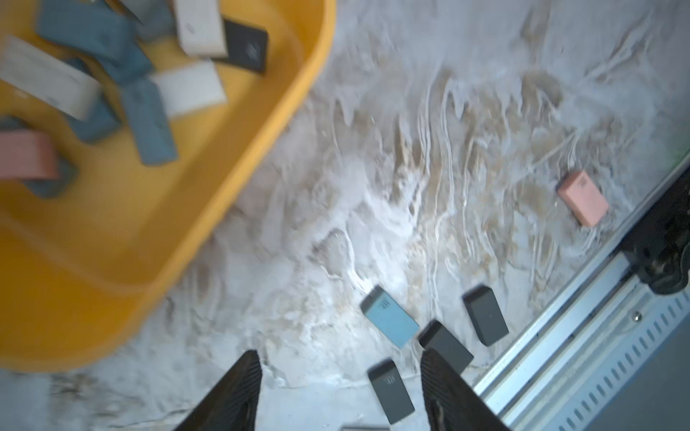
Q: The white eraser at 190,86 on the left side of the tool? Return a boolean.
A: True
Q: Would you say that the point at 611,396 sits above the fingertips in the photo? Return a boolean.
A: False.
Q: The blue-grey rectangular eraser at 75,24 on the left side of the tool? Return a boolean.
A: True
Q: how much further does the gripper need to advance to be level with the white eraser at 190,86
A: Still 118 mm.
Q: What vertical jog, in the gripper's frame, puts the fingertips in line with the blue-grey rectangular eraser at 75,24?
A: It's 121 mm up.
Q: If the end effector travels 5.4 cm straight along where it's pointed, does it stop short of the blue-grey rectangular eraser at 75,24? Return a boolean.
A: True
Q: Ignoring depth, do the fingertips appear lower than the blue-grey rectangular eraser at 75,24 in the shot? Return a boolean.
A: True.
